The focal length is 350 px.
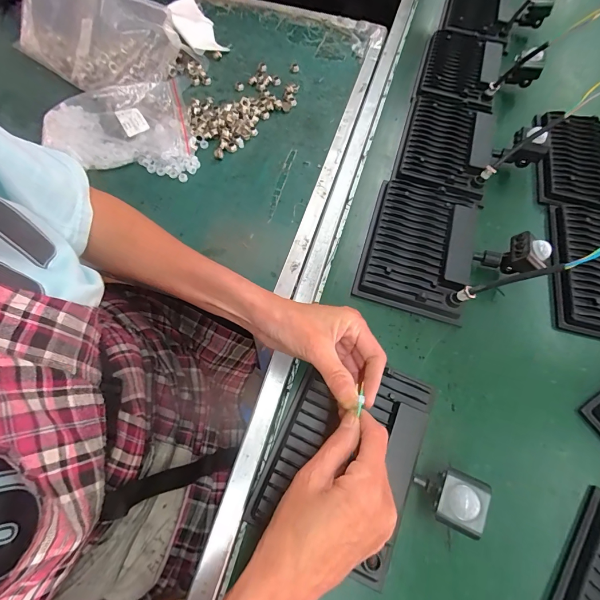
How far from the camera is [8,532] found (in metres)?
0.171

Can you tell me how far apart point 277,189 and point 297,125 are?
4.88 inches

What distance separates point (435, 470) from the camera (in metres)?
0.330

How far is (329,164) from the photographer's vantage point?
47.9cm

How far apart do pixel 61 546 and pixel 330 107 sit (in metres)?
0.580

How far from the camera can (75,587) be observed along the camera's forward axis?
31.3 centimetres

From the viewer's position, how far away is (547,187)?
1.558 ft

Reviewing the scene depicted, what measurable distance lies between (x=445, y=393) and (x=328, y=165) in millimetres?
326

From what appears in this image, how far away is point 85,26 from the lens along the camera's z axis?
1.641ft

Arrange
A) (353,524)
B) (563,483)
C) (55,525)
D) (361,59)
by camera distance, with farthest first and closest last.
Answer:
(361,59)
(563,483)
(353,524)
(55,525)

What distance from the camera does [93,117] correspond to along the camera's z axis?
468 millimetres

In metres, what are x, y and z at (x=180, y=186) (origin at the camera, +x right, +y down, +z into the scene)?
(-0.158, -0.150, 0.455)

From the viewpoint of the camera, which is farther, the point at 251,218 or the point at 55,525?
the point at 251,218

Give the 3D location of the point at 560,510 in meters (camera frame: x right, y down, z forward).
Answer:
(0.240, 0.193, 0.318)

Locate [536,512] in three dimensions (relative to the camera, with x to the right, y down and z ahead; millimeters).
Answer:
(217, 195, 318)

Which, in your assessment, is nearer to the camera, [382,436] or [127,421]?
[382,436]

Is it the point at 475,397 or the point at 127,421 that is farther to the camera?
the point at 475,397

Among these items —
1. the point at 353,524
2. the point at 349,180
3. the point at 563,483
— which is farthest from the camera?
the point at 349,180

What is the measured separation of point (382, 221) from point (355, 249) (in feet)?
0.159

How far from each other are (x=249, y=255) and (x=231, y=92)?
0.298 m

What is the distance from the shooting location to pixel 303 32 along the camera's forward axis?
0.612m

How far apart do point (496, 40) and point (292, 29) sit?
1.158ft

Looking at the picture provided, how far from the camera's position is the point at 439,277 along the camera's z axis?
39.6 centimetres
